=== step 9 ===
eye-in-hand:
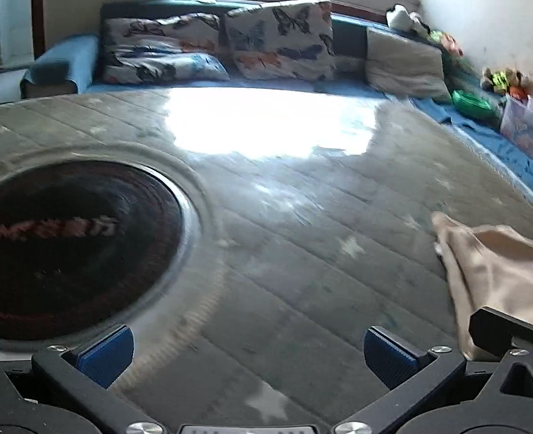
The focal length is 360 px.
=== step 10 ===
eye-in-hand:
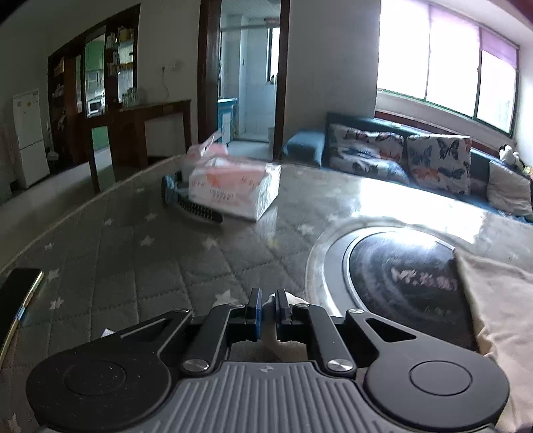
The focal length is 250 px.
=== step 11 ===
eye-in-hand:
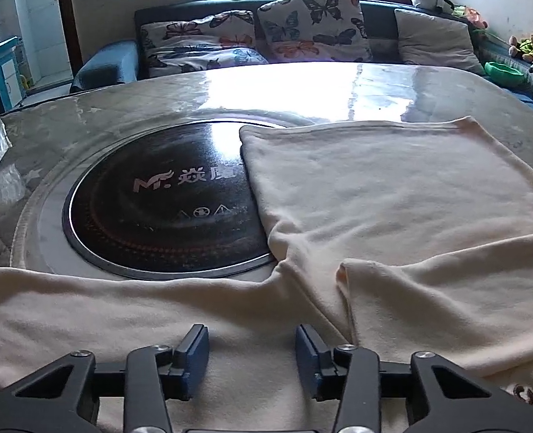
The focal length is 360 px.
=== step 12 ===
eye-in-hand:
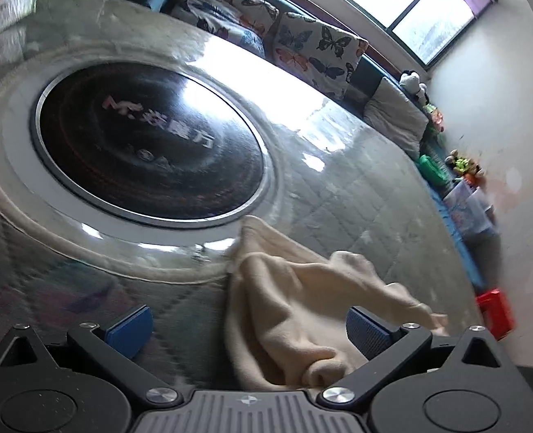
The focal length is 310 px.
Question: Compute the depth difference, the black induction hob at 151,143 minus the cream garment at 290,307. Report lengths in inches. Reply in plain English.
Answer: 2.5in farther.

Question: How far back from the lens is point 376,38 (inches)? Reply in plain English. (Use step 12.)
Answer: Point 376,38 sits about 97.4in away.

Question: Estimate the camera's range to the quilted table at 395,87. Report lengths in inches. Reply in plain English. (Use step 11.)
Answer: It's about 20.1in away.

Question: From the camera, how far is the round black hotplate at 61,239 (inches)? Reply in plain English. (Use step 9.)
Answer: It's 10.3in away.

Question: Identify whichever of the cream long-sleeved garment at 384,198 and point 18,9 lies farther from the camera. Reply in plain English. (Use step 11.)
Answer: Point 18,9 is the more distant one.

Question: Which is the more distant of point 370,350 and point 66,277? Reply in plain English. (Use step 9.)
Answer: Point 66,277 sits farther back.

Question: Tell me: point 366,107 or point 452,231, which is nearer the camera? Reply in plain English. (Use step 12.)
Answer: Point 452,231 is the nearer one.

